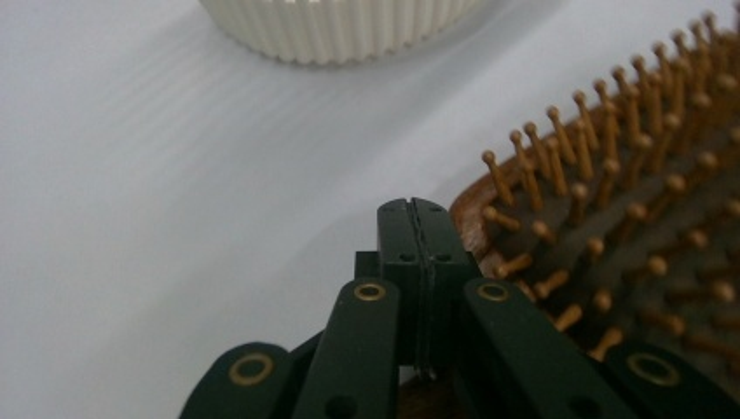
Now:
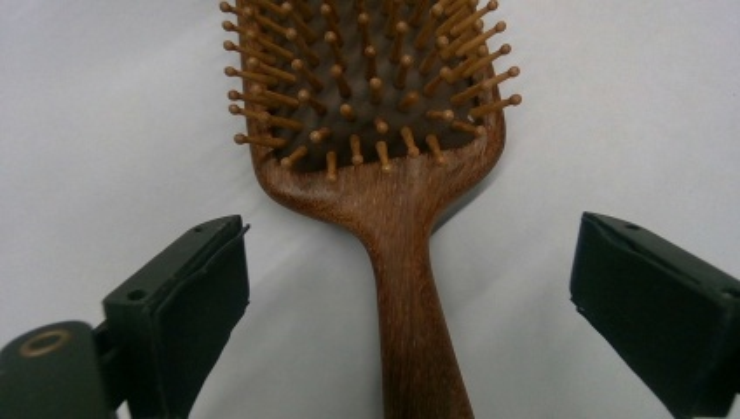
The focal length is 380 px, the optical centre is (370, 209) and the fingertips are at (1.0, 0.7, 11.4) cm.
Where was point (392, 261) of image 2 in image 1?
out of view
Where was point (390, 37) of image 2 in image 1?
[693, 172]
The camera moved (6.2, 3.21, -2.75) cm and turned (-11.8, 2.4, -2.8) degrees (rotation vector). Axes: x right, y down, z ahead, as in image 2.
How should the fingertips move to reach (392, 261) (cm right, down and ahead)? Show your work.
Match in image 1: out of view, so can't triangulate
Depth: about 11.0 cm
Right of the camera = (x - centre x) * depth / focal length = (392 - 370) * 11.0 / 380 = 0.6 cm
Down from the camera = (y - centre y) * depth / focal length = (261 - 209) * 11.0 / 380 = 1.5 cm
Offset = (right, down, depth) - fingertips = (0.6, 1.5, 11.0) - (1.0, 0.7, 11.4) = (-0.4, 0.8, -0.4) cm
Would the fingertips close on that exact spot? yes
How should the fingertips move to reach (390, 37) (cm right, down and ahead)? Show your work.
Match in image 1: (693, 172)
Lens distortion: small
With the camera's turn undone = (693, 172) rotated by (11.8, -2.4, 2.8) degrees = (681, 109)
Disparity in x = 681 - 390 = 291 px
Pixels from centre = 681 - 370 = 311 px
Depth = (focal length * move right - pixels from centre * move ahead) / disparity = (380 * 6.2 - 311 * (-2.75)) / 291 = (2356 - (-855.25)) / 291 = 3211.25 / 291 = 11.0 cm
Right of the camera = (x - centre x) * depth / focal length = (390 - 370) * 11.0 / 380 = 0.6 cm
Down from the camera = (y - centre y) * depth / focal length = (37 - 209) * 11.0 / 380 = -5.0 cm
Offset = (right, down, depth) - fingertips = (0.6, -5.0, 11.0) - (1.0, 0.7, 11.4) = (-0.4, -5.7, -0.4) cm
Would the fingertips close on that exact spot? no
